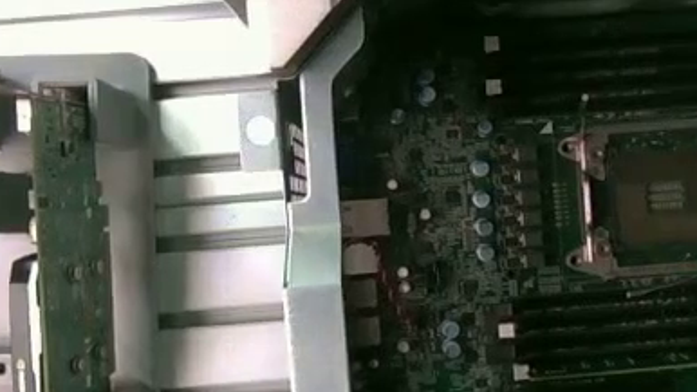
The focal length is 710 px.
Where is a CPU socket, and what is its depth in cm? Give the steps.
Location: (663, 183)
Opposite edges: (652, 121), (664, 274)
Size in the image = sqrt((664 - 652)^2 + (274 - 121)^2) = 153 px
True size: about 7.6 cm
Distance = focal length * true size / size in the image = 710 * 7.6 / 153 = 35.3 cm
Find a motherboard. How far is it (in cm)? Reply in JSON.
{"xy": [647, 259], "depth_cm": 35.2}
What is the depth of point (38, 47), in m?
0.37
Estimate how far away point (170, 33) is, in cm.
36.7
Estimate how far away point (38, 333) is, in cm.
28.9
